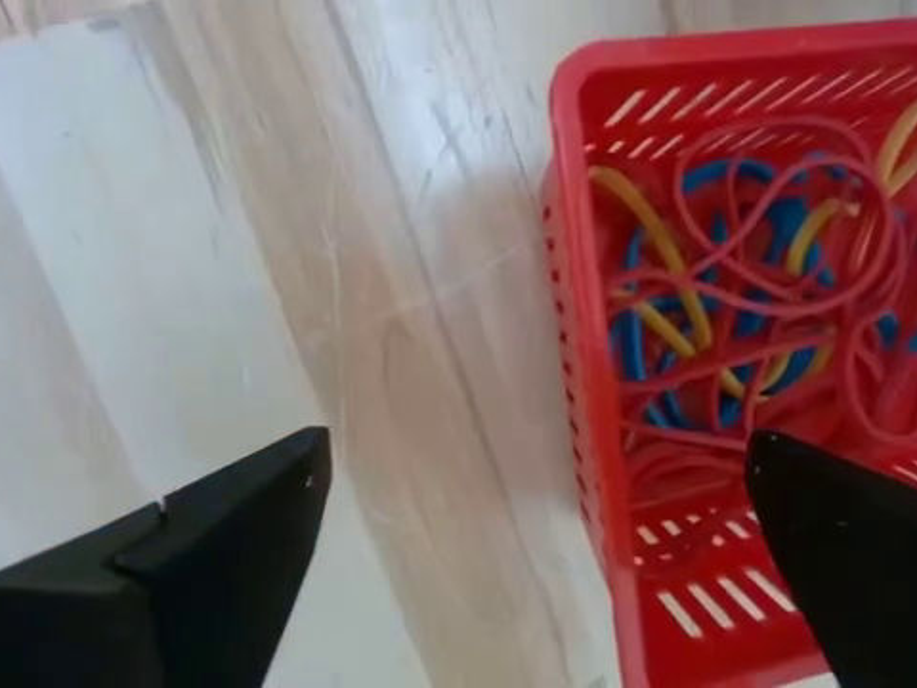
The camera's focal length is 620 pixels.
### Q: how far are the fingertips from the red basket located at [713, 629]?
(a) 11 cm
(b) 5 cm
(c) 24 cm
b

